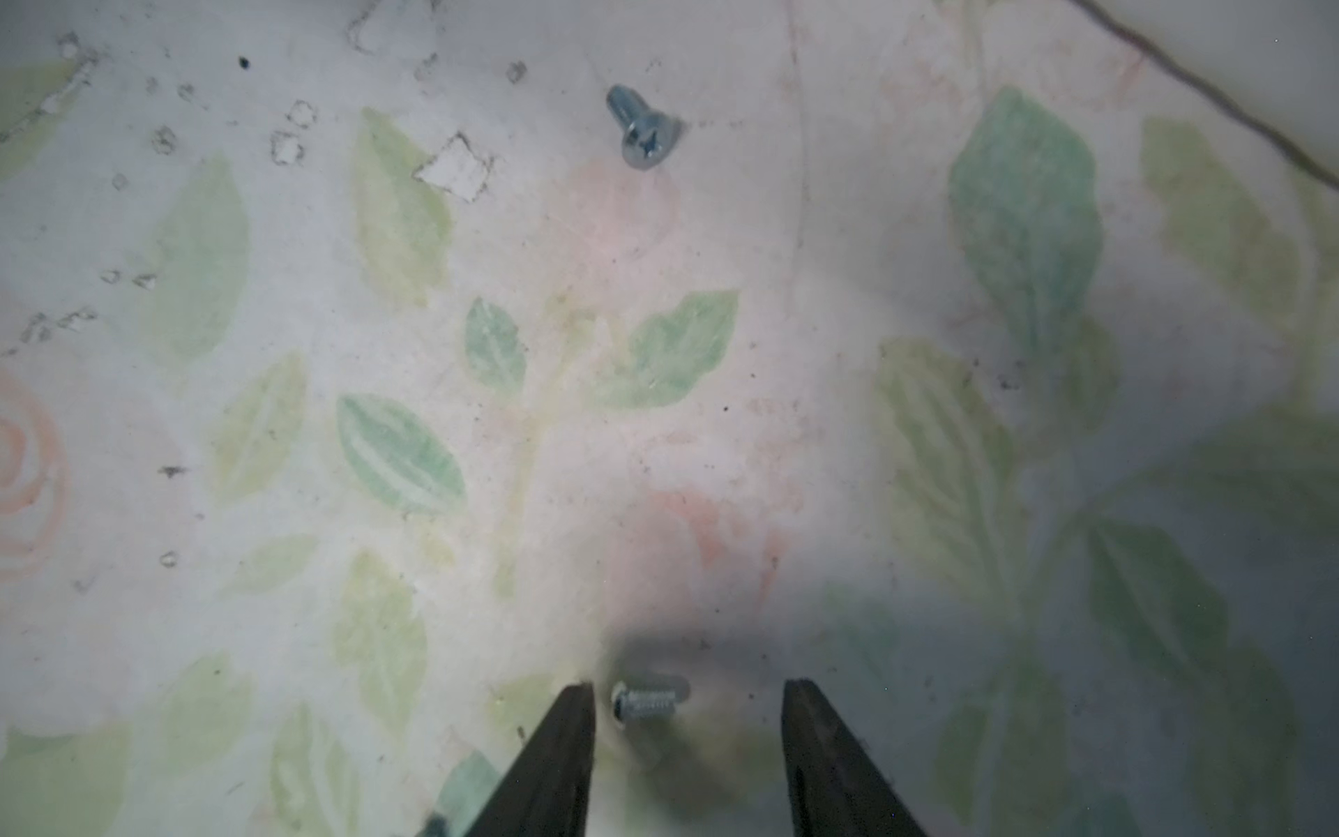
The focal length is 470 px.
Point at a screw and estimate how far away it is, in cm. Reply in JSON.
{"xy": [634, 702], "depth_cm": 10.7}
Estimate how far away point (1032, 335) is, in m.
0.102
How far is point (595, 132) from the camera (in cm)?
10.9
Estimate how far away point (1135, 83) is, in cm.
10.0
